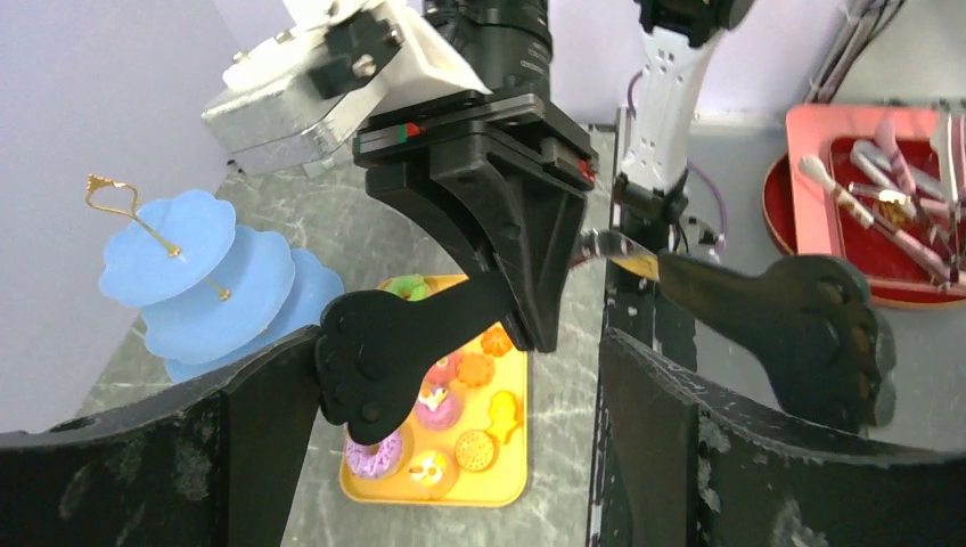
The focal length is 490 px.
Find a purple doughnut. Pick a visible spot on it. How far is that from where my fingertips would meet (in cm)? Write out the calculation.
Where the fingertips would meet: at (461, 334), depth: about 14.9 cm
Purple doughnut: at (370, 466), depth: about 55.9 cm
Forward = object depth - fingertip depth = 55.9 - 14.9 = 41.0 cm
Right of the fingertips: about -12.1 cm
Down from the fingertips: about 19.9 cm
Total distance = sqrt(forward^2 + right^2 + down^2) = sqrt(41.0^2 + (-12.1)^2 + 19.9^2) = 47.2 cm
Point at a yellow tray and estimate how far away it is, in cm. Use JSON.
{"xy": [491, 489], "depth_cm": 56.0}
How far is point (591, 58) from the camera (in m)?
0.812
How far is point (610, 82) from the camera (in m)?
0.843
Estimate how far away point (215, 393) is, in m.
0.089
